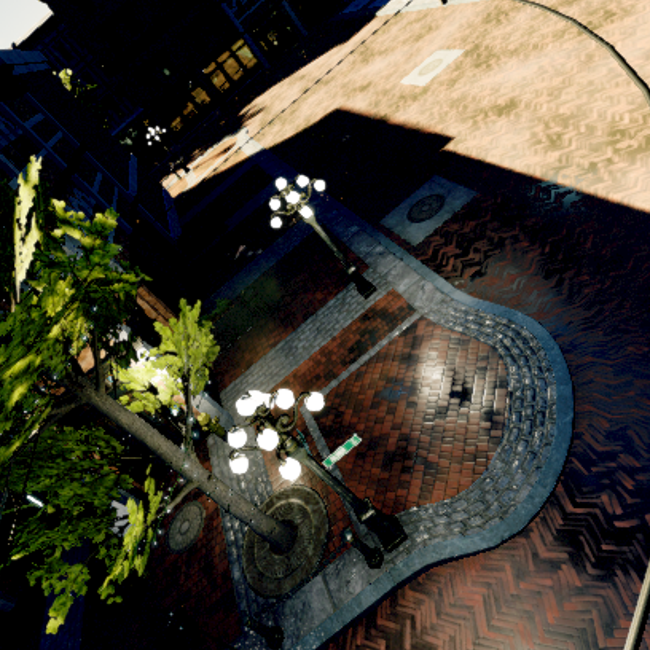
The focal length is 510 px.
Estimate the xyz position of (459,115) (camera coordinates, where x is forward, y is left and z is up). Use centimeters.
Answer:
(1583, -424, 668)

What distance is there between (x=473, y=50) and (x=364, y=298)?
12.2 metres

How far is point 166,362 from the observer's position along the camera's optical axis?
8.33m

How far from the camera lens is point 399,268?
1246 centimetres

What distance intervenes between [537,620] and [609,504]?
1.68 m

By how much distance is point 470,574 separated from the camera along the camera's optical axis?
25.1 feet

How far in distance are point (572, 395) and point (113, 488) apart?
6724mm

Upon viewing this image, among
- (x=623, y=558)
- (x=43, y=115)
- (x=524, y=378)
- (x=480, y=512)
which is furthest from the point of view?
(x=43, y=115)

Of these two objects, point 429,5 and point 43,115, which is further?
point 429,5

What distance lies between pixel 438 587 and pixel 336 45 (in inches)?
1251

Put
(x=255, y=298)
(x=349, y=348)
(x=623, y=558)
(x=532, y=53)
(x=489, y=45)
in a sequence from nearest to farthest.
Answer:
1. (x=623, y=558)
2. (x=349, y=348)
3. (x=255, y=298)
4. (x=532, y=53)
5. (x=489, y=45)

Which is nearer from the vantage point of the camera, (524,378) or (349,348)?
(524,378)

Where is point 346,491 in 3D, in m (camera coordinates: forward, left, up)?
(7.58, -0.26, -2.25)

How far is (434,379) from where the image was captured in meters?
9.88

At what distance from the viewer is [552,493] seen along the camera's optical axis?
7682mm

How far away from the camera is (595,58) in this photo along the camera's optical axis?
1358 centimetres

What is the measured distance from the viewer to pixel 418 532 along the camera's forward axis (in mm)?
8265

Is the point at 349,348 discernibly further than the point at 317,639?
Yes

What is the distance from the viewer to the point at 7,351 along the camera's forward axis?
4.30 meters

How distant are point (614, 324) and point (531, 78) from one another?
9.53 meters

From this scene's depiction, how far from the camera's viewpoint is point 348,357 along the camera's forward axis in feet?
37.9

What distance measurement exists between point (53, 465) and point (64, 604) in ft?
5.34

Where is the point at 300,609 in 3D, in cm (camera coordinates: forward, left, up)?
(857, 44, -429)
